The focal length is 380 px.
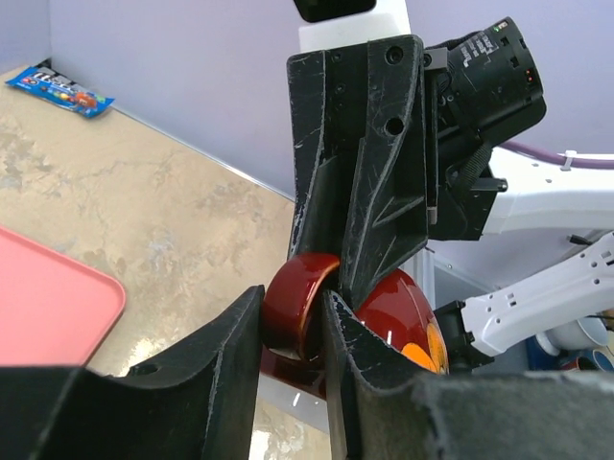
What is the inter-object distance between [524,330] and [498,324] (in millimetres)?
28

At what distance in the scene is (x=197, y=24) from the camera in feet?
1.92

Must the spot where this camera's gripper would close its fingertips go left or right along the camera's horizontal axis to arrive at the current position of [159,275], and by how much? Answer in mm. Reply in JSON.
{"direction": "left", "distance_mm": 198}

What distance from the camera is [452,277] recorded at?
30.72 inches

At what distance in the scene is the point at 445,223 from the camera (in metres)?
0.29

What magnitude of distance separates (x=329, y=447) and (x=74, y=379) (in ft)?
1.64

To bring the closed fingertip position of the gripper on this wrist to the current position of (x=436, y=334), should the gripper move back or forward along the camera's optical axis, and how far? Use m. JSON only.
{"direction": "forward", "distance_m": 0.031}

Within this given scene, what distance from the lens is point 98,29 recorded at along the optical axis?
62.6 cm

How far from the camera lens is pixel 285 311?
0.407 feet

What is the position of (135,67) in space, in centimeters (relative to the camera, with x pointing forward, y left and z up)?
(65.7, 31.5, 29.4)

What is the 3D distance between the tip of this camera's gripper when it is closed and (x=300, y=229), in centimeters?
2.8

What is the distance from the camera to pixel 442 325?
1.624 ft

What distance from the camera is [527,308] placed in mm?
427

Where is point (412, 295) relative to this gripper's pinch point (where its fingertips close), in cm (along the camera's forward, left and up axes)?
(2.8, -5.5, -0.5)

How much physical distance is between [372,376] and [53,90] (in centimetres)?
72.5

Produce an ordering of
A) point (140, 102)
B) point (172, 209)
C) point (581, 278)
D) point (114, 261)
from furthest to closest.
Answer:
point (140, 102) > point (172, 209) > point (114, 261) > point (581, 278)

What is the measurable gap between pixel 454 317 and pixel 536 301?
0.10 m

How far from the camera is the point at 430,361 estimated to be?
15.7 cm

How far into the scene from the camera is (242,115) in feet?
2.21

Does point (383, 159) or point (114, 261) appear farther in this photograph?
point (114, 261)

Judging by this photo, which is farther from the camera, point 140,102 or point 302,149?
point 140,102

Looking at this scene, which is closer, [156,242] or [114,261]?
[114,261]

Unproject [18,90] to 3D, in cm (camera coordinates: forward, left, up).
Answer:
(58.6, 46.6, 22.6)

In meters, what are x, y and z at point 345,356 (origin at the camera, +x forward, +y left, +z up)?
(0.081, -0.007, -0.027)

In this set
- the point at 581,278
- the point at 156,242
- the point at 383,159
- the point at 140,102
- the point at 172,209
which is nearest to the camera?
the point at 383,159

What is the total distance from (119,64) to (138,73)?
1.44 inches
